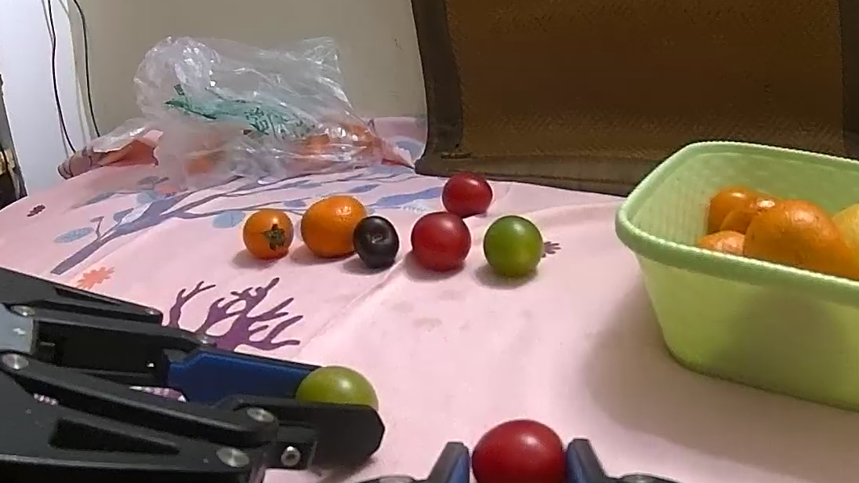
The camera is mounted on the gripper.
- Toward which side of the image, left or right, must the green basket located at (768, 326) move to be horizontally centred?
- left
- To put the green fruit located at (511, 241) where the orange located at (328, 223) is, should it go right or left in the photo?
- left
- If the robot picked up the green basket located at (768, 326) and set it down at the orange located at (328, 223), would the object move farther from the camera or closer to the camera?
- farther
- In the image, to move the orange located at (328, 223) to the green basket located at (768, 326), is the direction down or up?
- down
- In this photo, which way must the green fruit located at (511, 241) travel vertically to reach the green basket located at (768, 326): up or down?
- down
- Tell me whether the green basket located at (768, 326) has to head closer to the camera or farther from the camera to reach the green fruit located at (511, 241).
- farther
